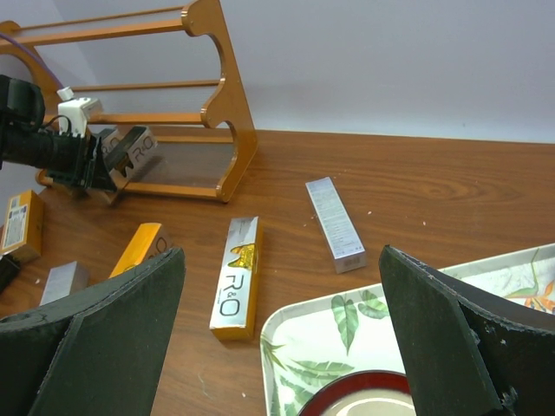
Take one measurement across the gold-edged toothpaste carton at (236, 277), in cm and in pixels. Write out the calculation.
Actual size ≈ 5.3 cm
Edge pixels: (219, 276), (257, 280)
Size in pixels = √((257 − 219)² + (280 − 276)²) = 38 px
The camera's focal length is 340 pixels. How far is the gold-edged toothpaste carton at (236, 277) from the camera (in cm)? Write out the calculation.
Depth = focal length × actual size ÷ size in pixels = 340 × 5.3 ÷ 38 = 47.4 cm
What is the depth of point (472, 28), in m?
0.55
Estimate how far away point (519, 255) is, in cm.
44.2
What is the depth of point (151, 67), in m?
0.83
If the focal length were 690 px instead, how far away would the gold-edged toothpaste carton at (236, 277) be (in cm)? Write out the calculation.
Depth = focal length × actual size ÷ size in pixels = 690 × 5.3 ÷ 38 = 96.2 cm
